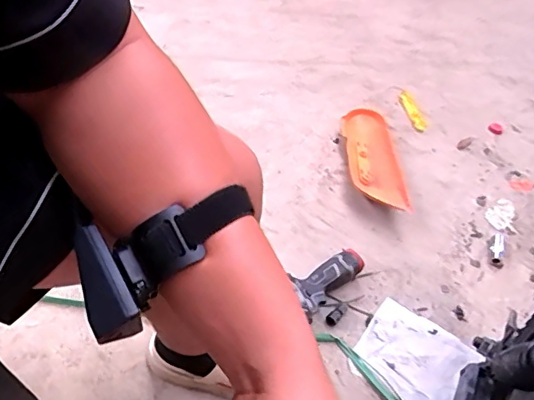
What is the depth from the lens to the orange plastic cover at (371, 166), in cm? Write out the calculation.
Opposite edges: (360, 108), (392, 207)
Actual size across the view ≈ 24.4 cm
Apparent size = sqrt((392 - 360)^2 + (207 - 108)^2) = 104 px
Focal length ≈ 510 px
Depth = focal length * actual size / apparent size = 510 * 24.4 / 104 = 119.7 cm
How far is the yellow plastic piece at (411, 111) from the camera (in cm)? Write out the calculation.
Opposite edges: (401, 91), (424, 132)
Actual size across the view ≈ 12.3 cm
Apparent size = sqrt((424 - 401)^2 + (132 - 91)^2) = 47 px
Depth = focal length * actual size / apparent size = 510 * 12.3 / 47 = 133.5 cm
